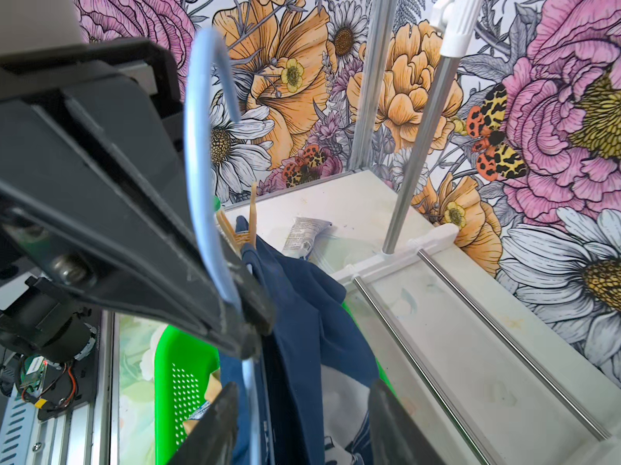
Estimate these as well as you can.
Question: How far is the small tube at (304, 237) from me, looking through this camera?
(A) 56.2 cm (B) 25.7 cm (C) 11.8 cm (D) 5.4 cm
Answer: (A)

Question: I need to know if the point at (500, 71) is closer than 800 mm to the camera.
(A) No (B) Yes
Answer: (B)

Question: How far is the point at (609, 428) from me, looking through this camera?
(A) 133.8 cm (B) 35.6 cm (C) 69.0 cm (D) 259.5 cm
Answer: (B)

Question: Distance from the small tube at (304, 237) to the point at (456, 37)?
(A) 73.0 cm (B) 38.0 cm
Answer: (B)

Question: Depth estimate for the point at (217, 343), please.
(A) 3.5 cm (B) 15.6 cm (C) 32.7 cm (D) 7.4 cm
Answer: (D)

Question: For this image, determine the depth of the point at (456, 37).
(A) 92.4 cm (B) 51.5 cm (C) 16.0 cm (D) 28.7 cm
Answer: (D)

